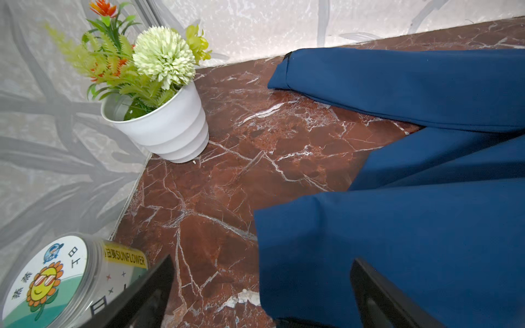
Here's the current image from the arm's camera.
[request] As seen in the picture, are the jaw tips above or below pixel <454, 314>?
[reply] In the picture, the jaw tips are above pixel <454, 314>.
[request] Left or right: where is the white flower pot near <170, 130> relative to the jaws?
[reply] Should be left.
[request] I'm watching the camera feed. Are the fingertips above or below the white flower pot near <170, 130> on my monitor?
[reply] In the picture, the fingertips are below the white flower pot near <170, 130>.
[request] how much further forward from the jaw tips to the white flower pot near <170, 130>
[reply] Looks like 18.5 cm.
